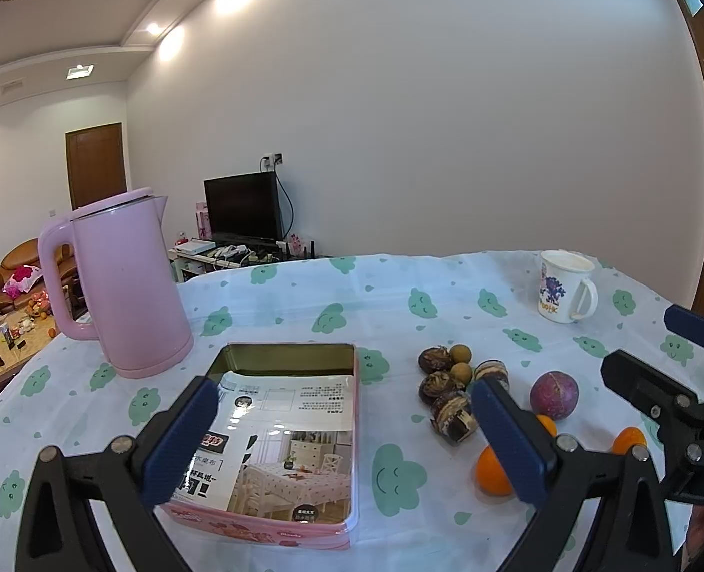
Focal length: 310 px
Question: From this vantage point, how far off is the spot at pixel (557, 266)?
Answer: 38.1 cm.

Question: Taking depth into account, what's the distance between the spot at pixel (472, 106) and the spot at pixel (117, 97)?
Answer: 440.6 cm.

Question: Check: the spot at pixel (531, 305) nearer than 30 cm to camera?
Answer: Nope.

Question: Checking: how far is the spot at pixel (206, 241) from my camera right now?
Answer: 220.7 cm.

Question: Figure out whether the spot at pixel (520, 199) or the spot at pixel (499, 441) is nearer the camera.
Answer: The spot at pixel (499, 441).

Question: For the spot at pixel (472, 106) and the spot at pixel (117, 97), whose distance to the camera is larger?
Answer: The spot at pixel (117, 97).

Question: Distance of the spot at pixel (557, 266) relative to the spot at pixel (206, 241)?
Answer: 235.8 cm.

Question: Report the point-to-point distance between the spot at pixel (531, 305) and the spot at pixel (499, 441).
Answer: 46.3 cm.

